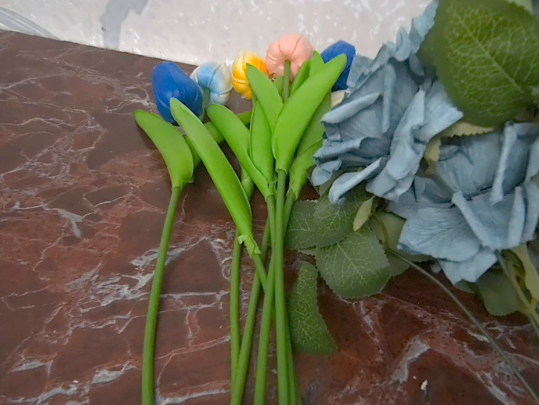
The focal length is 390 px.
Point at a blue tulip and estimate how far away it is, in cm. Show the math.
Pixel: (173, 85)
Edges: (154, 97), (197, 85)
Size in pixels = sqrt((197 - 154)**2 + (97 - 85)**2) = 45 px
True size ~ 3.2 cm
Distance = focal length * true size / size in pixels = 390 * 3.2 / 45 = 27.7 cm
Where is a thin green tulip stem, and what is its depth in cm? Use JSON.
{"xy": [173, 204], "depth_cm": 24.0}
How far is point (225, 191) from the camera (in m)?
0.247
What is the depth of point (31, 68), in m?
0.353
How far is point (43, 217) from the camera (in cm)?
24.2
